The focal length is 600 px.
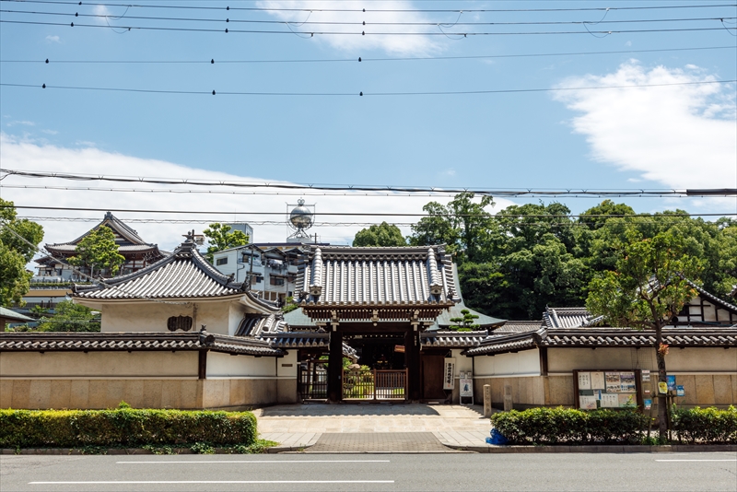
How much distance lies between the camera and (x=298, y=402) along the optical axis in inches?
1059

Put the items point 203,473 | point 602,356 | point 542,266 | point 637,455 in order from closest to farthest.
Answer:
point 203,473, point 637,455, point 602,356, point 542,266

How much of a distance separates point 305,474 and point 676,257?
11.6m

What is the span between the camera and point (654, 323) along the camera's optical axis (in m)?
16.2

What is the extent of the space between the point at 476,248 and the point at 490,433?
5267cm

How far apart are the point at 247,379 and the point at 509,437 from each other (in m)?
12.2

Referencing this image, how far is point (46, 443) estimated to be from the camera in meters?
14.7

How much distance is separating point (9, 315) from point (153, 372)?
19447 mm

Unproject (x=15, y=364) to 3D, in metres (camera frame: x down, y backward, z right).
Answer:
(4.11, -20.83, -12.28)

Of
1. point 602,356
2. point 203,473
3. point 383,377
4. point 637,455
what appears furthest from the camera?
point 383,377

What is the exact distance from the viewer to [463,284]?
63.2 metres

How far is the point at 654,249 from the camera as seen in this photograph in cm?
1591

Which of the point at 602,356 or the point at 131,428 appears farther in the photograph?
the point at 602,356

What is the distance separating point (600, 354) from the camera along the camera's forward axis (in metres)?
20.6

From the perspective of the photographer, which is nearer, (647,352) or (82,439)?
(82,439)

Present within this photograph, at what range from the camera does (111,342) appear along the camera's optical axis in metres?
20.2

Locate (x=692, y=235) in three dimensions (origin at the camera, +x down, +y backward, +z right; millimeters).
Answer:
(-987, -55875, 30182)

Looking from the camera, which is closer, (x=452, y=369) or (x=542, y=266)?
(x=452, y=369)

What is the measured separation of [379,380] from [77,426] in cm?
1448

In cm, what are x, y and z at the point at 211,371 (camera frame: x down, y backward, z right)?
(444, -2116, -554)

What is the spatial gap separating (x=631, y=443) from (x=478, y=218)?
55.2 meters

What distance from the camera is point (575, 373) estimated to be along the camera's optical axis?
19922mm

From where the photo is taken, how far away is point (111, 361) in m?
20.8
